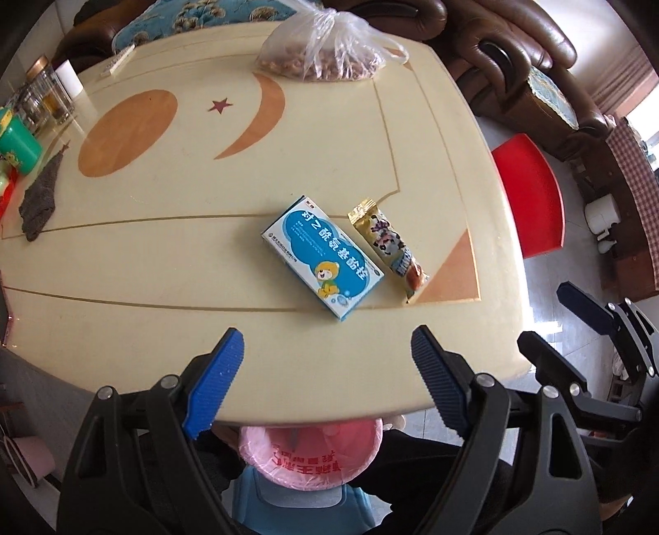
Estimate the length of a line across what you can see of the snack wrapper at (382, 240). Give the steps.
True size ≈ 10.9 cm
Edges: (358, 205), (419, 291)
Apparent size = √((419 - 358)² + (291 - 205)²) = 105 px
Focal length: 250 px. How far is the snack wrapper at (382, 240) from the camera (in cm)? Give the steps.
Depth = focal length × true size / apparent size = 250 × 10.9 / 105 = 26.0 cm
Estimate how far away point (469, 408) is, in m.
0.062
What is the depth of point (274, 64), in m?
0.313
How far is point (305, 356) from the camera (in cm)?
23.7
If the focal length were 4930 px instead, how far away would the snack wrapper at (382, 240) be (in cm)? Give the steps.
Depth = focal length × true size / apparent size = 4930 × 10.9 / 105 = 511.8 cm
